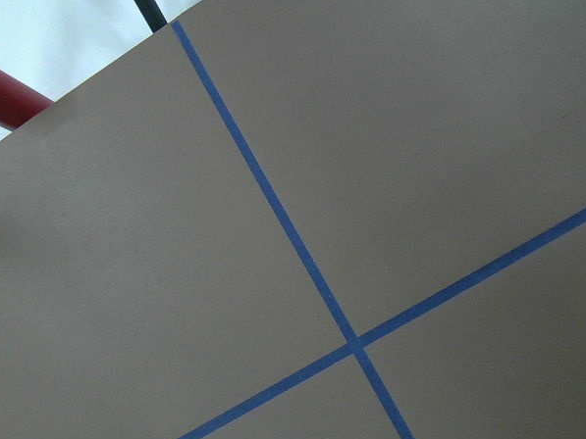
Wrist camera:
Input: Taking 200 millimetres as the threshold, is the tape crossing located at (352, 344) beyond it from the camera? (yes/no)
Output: Yes.
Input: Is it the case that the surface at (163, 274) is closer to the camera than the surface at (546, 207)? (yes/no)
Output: No.
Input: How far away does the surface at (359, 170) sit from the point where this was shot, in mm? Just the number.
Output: 432
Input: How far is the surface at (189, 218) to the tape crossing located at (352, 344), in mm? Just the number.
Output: 202
